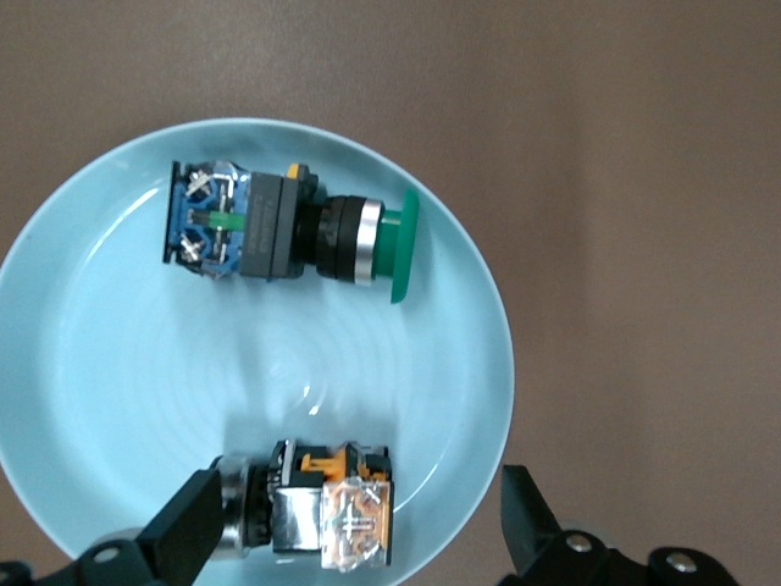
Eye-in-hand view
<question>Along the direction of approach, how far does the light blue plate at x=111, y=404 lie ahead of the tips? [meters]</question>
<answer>0.019 meters</answer>
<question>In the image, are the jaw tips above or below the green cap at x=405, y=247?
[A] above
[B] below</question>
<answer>[B] below</answer>
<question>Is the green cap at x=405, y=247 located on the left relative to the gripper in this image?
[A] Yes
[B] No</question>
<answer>[B] No</answer>
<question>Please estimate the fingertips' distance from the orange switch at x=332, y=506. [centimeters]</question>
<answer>1.5 centimeters</answer>
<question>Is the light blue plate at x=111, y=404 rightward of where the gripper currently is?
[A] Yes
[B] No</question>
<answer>[B] No</answer>
